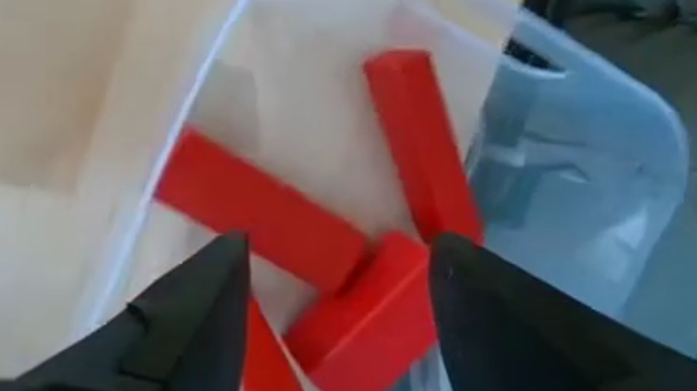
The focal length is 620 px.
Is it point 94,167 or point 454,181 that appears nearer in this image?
point 94,167

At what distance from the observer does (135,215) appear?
0.206m

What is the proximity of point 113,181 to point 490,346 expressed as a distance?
0.154 m

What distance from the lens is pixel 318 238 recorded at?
0.215m

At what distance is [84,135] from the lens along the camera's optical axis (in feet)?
0.635

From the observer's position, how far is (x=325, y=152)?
0.748 feet

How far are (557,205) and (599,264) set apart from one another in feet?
0.087

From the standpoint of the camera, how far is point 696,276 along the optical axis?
64.38 inches

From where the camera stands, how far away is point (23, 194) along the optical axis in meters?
0.191

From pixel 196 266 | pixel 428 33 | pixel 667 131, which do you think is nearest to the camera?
pixel 196 266

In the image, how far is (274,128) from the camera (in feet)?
0.715

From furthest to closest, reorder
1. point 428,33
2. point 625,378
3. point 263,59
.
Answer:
point 428,33, point 263,59, point 625,378

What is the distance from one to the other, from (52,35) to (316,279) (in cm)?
11.9

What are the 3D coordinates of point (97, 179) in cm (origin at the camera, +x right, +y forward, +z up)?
(-8.4, 19.9, 0.5)

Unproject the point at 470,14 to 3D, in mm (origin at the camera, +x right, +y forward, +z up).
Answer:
(46, 237, 70)

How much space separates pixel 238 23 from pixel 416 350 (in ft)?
0.427

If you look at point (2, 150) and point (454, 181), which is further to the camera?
point (454, 181)

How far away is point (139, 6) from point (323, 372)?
0.136 metres

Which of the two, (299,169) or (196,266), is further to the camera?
(299,169)

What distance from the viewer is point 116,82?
19.3 centimetres

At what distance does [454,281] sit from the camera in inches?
3.72

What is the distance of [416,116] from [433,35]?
4.3cm

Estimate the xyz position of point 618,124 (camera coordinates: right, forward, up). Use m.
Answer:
(0.080, 0.189, 0.021)
